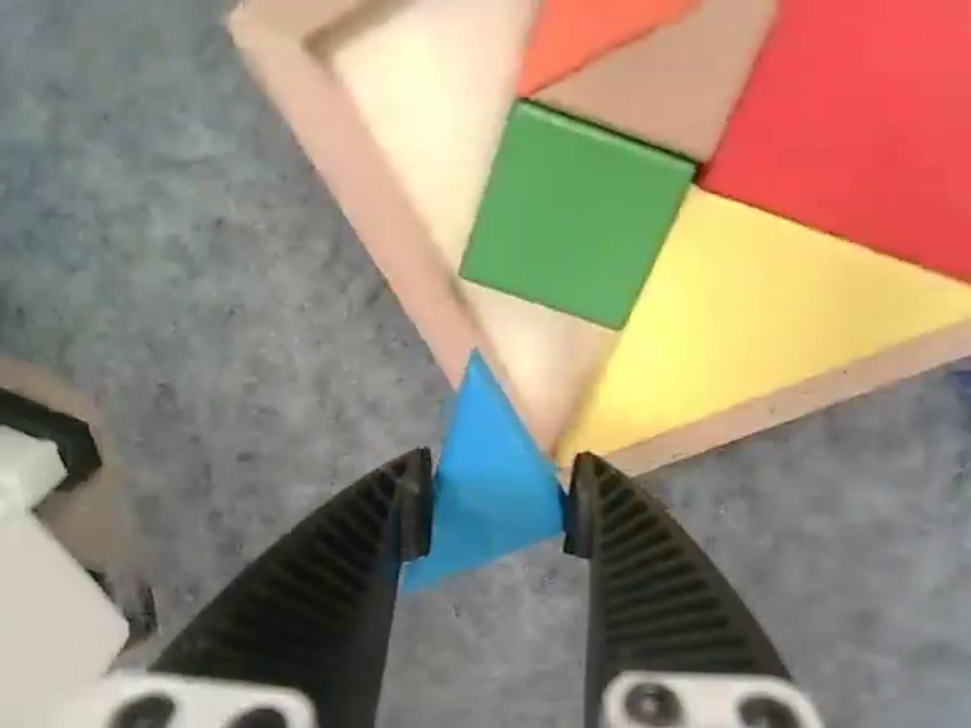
(1) Scanning the photo from the right edge inward, does the yellow triangle show up later than the green square?
Solution: no
(2) After swapping the positions of the green square and the yellow triangle in an editor, which side of the green square is the yellow triangle on, left or right?
Solution: left
